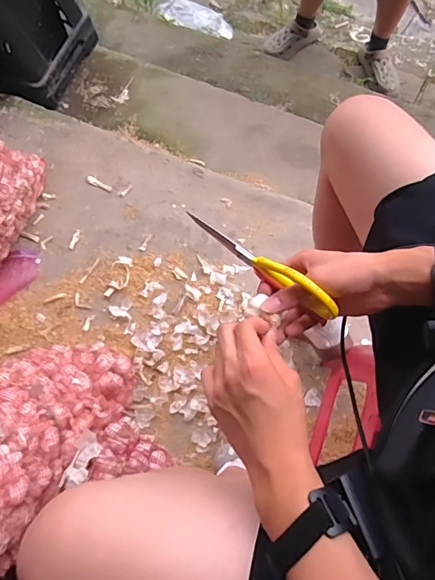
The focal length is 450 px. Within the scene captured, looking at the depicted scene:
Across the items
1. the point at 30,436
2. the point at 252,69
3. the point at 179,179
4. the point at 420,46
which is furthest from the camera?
the point at 420,46

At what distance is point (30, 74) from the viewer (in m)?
1.290

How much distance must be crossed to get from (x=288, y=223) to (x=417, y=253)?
28.59 inches

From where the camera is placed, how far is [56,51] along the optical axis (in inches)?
54.60

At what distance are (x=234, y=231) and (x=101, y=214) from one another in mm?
351

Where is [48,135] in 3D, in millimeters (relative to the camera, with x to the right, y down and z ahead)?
(-453, -448, 1285)

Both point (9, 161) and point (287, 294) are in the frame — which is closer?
point (287, 294)

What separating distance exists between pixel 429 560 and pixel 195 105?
128.0 centimetres

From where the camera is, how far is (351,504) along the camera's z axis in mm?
400

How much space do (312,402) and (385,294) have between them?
63.2 cm

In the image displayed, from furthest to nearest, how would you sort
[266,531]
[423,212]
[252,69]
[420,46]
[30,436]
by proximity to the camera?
[420,46]
[252,69]
[30,436]
[423,212]
[266,531]

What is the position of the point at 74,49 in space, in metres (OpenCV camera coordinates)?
(-0.432, -0.774, 1.408)

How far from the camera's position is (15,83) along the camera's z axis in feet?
4.312

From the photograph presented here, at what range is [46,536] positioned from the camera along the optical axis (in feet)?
1.507

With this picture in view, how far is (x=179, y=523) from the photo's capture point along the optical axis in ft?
1.442

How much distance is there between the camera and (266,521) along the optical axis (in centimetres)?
38.9

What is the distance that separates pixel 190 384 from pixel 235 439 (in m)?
0.640

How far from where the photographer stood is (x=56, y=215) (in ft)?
3.974

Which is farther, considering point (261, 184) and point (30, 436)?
point (261, 184)

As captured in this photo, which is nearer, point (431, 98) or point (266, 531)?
point (266, 531)

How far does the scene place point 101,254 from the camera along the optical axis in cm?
116.7

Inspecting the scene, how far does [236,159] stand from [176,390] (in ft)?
2.182

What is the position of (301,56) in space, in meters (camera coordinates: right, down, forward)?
(0.333, -0.900, 1.582)
